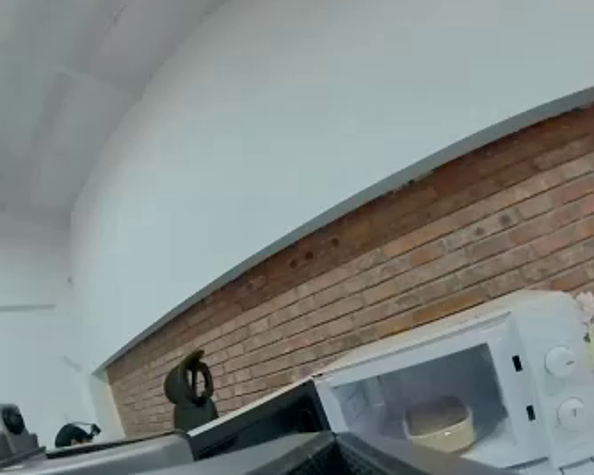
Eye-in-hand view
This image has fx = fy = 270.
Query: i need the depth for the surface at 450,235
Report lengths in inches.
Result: The surface at 450,235 sits about 29.7 inches away.
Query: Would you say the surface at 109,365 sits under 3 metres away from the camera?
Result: Yes.
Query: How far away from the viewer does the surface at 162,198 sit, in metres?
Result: Around 1.434 metres.
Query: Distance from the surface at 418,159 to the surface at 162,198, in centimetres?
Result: Somewhere around 127.0 centimetres.
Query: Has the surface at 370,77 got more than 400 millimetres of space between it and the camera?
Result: Yes.
